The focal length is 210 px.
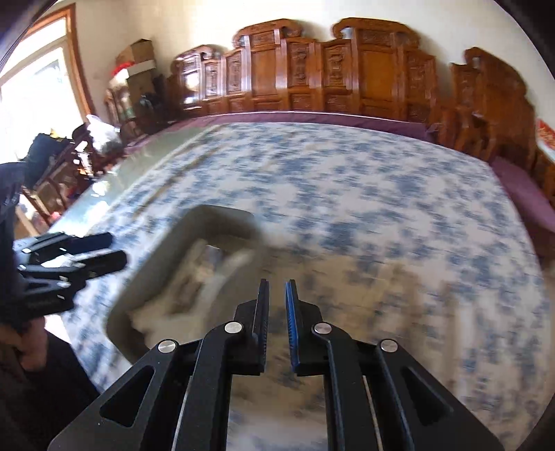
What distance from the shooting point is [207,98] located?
137.9cm

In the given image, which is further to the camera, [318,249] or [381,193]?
[381,193]

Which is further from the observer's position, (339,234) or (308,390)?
(339,234)

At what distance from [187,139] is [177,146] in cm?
5.8

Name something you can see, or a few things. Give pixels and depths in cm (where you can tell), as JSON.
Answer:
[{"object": "bright window", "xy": [37, 87]}, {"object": "tray", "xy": [150, 277], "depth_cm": 22.5}]

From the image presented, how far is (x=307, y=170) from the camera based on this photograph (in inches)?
15.88

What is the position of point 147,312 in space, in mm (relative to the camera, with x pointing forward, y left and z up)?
(201, 148, -90)

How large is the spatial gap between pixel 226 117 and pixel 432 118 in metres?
1.299

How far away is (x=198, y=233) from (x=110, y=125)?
1.988m

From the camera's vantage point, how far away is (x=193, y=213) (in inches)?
10.85

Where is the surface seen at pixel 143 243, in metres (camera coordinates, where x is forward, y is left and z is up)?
(0.320, 0.231, -0.015)

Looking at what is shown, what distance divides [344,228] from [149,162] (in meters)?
0.665

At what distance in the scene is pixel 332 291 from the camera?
22.3 cm

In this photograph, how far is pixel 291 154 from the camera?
46.1 centimetres

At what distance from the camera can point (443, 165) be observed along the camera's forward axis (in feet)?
1.252

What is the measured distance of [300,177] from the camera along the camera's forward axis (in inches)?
15.31

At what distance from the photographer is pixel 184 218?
26.7 cm

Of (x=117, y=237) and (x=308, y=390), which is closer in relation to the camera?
(x=308, y=390)
